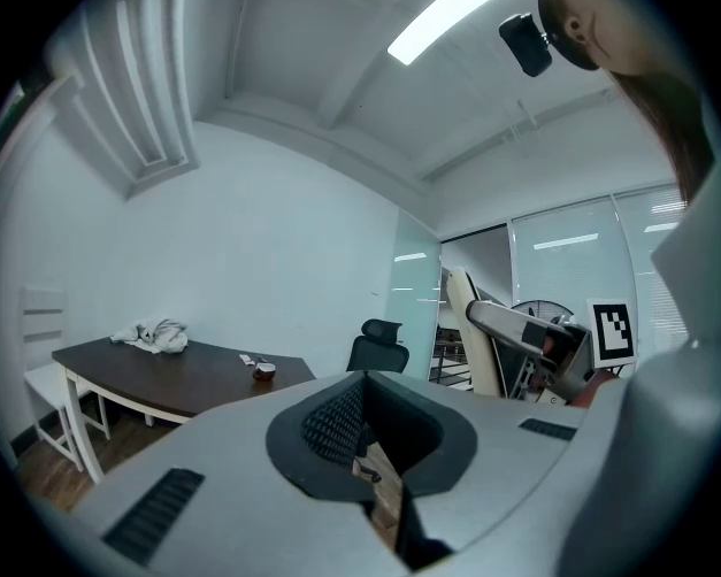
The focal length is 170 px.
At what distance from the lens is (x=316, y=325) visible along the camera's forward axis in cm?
151.2

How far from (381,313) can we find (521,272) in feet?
5.384

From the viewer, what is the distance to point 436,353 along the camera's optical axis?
260.1 centimetres

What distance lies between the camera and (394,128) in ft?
6.546

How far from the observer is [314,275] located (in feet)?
5.052

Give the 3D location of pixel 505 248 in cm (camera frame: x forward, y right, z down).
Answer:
(230.3, 236.8, -65.5)

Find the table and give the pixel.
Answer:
[158, 381]

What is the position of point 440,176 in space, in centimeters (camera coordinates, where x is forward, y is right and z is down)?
(287.4, 156.8, -221.5)

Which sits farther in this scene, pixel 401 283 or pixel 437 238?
pixel 437 238

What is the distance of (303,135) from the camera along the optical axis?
175.9cm

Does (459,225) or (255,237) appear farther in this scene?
(459,225)

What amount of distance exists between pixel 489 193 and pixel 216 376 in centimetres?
351.8

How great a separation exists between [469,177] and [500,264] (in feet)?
5.427

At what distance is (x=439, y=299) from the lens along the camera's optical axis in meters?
2.397

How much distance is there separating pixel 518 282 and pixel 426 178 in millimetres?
2477

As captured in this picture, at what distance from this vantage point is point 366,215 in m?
1.888

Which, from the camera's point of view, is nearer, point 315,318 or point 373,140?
point 315,318

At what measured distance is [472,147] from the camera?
6.468 ft
